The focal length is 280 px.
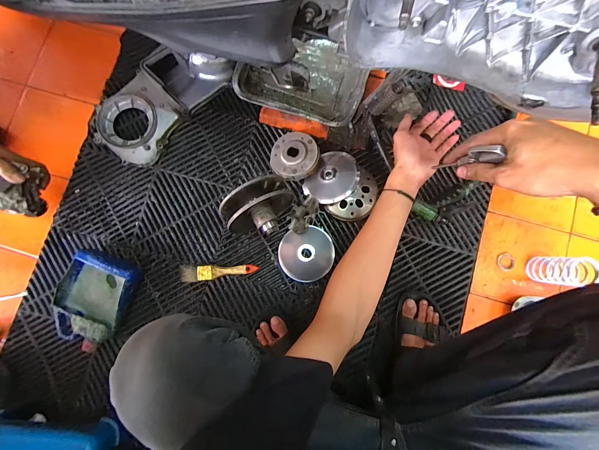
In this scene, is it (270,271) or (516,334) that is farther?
(270,271)

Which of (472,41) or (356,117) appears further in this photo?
(356,117)

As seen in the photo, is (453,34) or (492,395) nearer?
(492,395)

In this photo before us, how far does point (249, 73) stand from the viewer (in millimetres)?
678

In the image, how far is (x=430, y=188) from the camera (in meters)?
0.673

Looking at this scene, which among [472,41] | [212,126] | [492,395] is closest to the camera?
[492,395]

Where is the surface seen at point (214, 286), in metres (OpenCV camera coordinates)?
(-0.198, 0.143, 0.651)

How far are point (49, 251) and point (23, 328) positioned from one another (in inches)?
7.21

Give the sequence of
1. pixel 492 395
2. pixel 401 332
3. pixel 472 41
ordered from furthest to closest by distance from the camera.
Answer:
pixel 401 332, pixel 472 41, pixel 492 395

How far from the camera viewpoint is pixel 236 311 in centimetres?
64.8

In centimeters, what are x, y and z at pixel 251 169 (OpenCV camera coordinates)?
(-11.7, -13.6, 68.8)

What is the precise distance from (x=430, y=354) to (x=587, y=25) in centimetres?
53.8

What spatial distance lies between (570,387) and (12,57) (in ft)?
4.401

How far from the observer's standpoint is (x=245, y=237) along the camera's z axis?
0.671 meters

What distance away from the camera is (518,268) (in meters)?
0.648

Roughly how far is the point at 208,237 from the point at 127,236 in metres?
0.195

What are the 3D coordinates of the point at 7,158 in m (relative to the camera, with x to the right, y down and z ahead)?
(-0.473, -0.108, 0.454)

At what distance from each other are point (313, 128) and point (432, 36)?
0.309 meters

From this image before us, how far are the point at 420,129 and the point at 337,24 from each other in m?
0.229

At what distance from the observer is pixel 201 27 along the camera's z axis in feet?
1.329

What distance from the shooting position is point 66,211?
67.4 cm

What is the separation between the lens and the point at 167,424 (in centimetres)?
24.1

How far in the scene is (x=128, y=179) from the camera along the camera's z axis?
0.682m
